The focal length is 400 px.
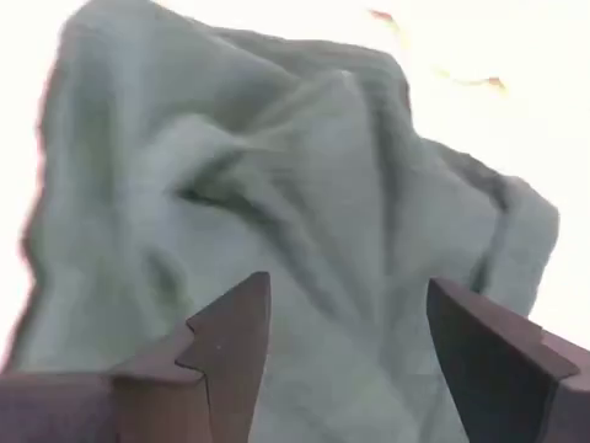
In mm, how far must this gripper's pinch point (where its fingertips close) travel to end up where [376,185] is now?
71

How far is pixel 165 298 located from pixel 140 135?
0.070 metres

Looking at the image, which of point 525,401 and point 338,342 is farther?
point 338,342

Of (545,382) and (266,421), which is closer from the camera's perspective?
(545,382)

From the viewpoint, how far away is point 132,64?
6.70 inches

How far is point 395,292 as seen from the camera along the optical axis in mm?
175

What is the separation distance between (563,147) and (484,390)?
0.586 feet

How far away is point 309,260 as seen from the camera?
0.167m

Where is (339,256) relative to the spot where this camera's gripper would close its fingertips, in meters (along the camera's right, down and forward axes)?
(0.003, -0.004, 0.060)

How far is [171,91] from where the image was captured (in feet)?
0.568

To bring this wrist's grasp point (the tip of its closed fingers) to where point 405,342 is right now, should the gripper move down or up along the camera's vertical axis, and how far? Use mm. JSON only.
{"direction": "down", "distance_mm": 36}

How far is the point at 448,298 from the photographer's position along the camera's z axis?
9.0 cm

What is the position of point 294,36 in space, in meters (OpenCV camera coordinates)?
(0.000, -0.099, 0.214)

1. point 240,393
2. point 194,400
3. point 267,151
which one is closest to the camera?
point 194,400

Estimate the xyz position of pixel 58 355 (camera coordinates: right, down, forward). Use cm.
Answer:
(-11.5, 6.5, 19.7)

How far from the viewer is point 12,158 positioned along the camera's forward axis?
9.01 inches

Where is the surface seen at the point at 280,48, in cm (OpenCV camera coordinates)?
(-0.6, -8.2, 19.0)

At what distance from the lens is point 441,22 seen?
0.674 ft

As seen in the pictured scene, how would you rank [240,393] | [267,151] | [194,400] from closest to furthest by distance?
[194,400], [240,393], [267,151]

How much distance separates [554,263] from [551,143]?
63 millimetres

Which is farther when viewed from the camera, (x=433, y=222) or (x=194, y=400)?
(x=433, y=222)

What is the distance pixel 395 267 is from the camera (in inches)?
6.82

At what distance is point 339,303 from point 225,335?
106mm

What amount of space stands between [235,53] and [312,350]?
135mm

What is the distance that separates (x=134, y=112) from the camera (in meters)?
0.169

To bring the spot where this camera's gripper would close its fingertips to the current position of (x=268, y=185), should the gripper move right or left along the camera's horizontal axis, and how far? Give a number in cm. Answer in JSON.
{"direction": "left", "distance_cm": 2.6}
